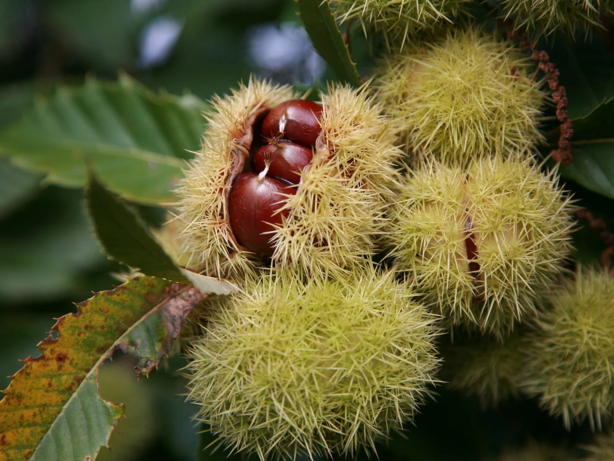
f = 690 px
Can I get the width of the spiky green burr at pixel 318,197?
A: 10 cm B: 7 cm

B

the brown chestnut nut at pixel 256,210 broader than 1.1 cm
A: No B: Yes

B

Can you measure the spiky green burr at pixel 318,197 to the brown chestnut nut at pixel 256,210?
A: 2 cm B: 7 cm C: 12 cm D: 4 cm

A

